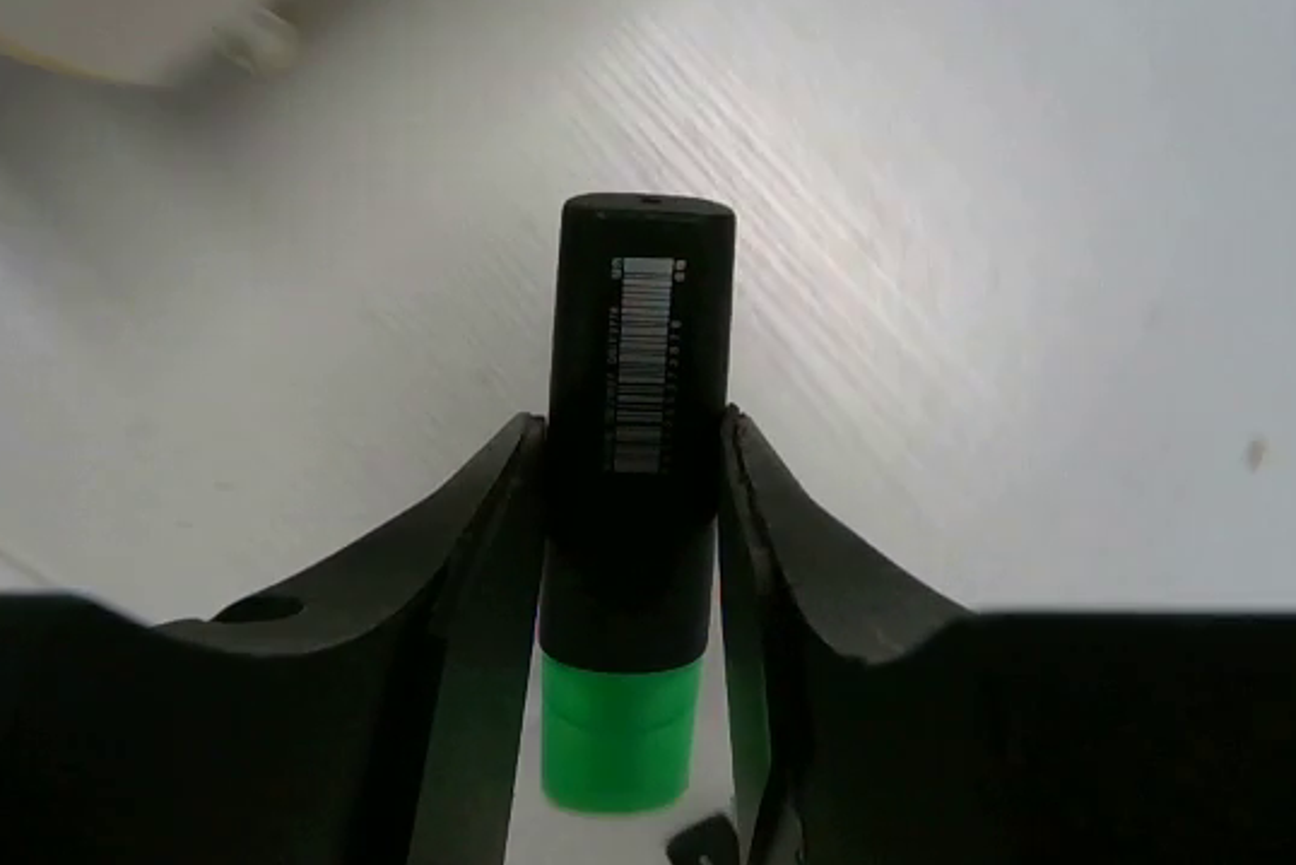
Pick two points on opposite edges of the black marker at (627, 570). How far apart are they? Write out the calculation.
True size ≈ 9.2 cm
Edges: (613, 810), (650, 197)
Size in pixels = √((650 - 613)² + (810 - 197)²) = 614 px
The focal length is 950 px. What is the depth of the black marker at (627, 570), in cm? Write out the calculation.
Distance = focal length · true size / size in pixels = 950 · 9.2 / 614 = 14.2 cm
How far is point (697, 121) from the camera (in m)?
0.32
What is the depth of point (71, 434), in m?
0.33
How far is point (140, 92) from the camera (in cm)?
32.3
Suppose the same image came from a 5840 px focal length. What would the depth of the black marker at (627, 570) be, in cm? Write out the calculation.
Distance = focal length · true size / size in pixels = 5840 · 9.2 / 614 = 87.5 cm
